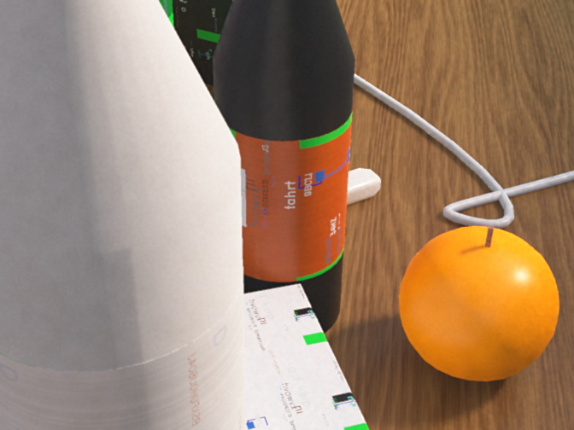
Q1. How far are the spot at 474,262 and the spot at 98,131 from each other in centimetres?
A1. 23.5 centimeters

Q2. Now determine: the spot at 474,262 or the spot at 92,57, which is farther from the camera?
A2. the spot at 474,262

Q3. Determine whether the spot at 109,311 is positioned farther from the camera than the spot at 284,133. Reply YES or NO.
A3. NO

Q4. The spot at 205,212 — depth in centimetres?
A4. 21.7 centimeters

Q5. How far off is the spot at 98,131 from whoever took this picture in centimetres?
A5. 19.9 centimeters

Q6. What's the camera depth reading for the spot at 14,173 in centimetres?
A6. 20.1 centimeters

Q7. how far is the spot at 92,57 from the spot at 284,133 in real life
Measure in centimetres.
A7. 18.6 centimeters

